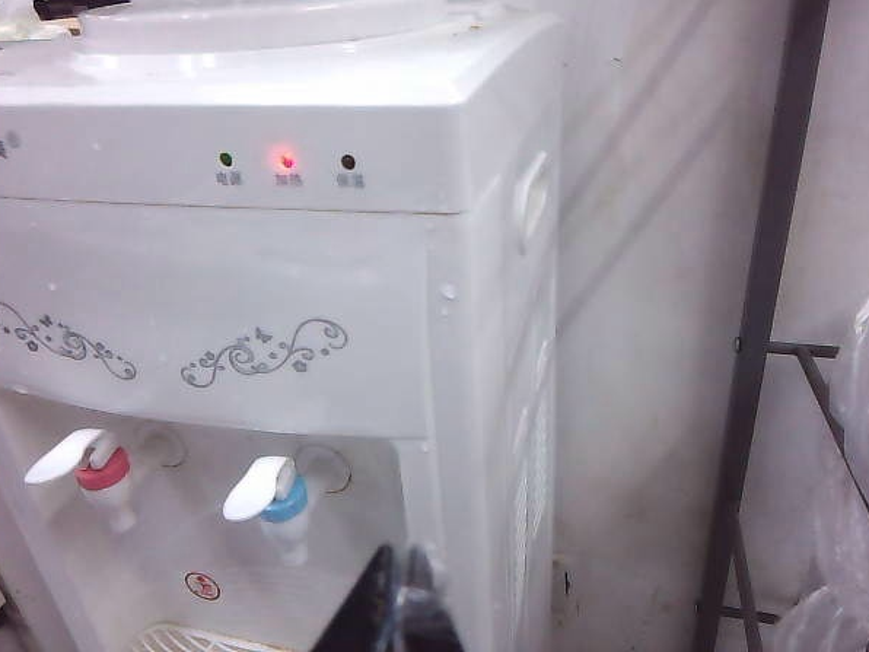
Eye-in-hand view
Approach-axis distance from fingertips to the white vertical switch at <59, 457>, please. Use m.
roughly 0.163 m
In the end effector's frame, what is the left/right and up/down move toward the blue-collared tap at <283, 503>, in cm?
7.2 cm to the left and 15.4 cm down
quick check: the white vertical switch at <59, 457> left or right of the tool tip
left
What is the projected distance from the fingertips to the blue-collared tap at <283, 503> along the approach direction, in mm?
roughly 144 mm
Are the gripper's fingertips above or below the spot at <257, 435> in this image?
below
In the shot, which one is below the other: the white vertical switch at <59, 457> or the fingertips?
the fingertips
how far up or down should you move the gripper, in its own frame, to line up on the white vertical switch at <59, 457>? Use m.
0.146 m down
